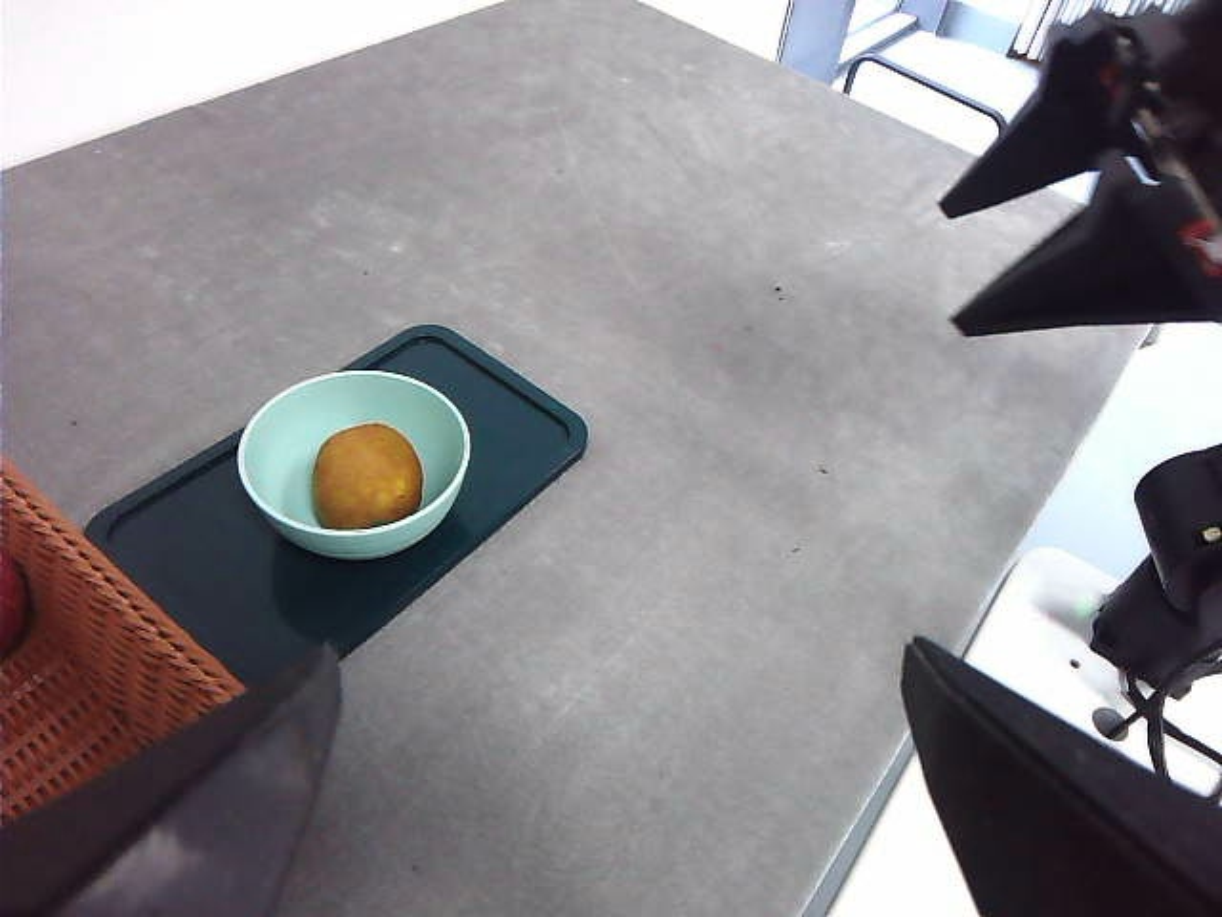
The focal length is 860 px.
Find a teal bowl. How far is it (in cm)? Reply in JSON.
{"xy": [281, 440], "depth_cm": 49.2}
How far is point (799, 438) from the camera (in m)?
0.61
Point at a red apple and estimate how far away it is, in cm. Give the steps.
Location: (14, 597)
Opposite edges: (15, 558), (15, 646)
Size in pixels = 646 - 558 = 88 px
Real size ~ 4.2 cm
Distance from the camera = focal length * real size / size in pixels = 860 * 4.2 / 88 = 41.0 cm
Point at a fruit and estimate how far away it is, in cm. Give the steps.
Location: (367, 469)
Opposite edges: (314, 475), (422, 475)
Size in pixels = 422 - 314 = 108 px
Real size ~ 5.9 cm
Distance from the camera = focal length * real size / size in pixels = 860 * 5.9 / 108 = 47.0 cm
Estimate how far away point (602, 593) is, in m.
0.50
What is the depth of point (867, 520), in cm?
56.3
